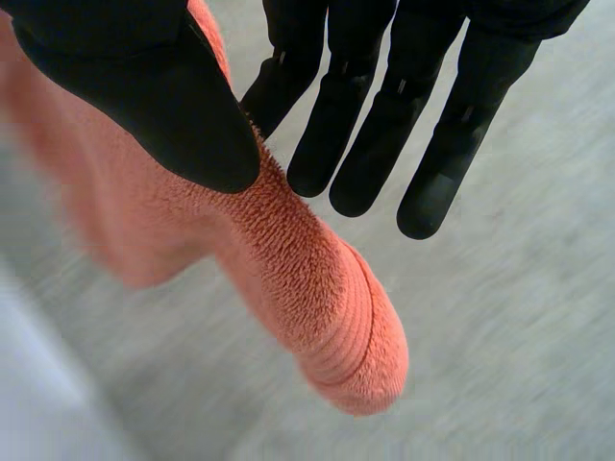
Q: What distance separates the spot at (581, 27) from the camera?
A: Approx. 58.8cm.
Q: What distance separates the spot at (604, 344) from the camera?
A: Approx. 50.6cm.
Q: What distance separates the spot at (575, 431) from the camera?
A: Approx. 49.0cm.
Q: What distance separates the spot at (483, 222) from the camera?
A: Approx. 54.2cm.
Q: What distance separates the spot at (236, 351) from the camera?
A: Approx. 52.6cm.
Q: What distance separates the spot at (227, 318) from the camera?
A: Approx. 53.4cm.
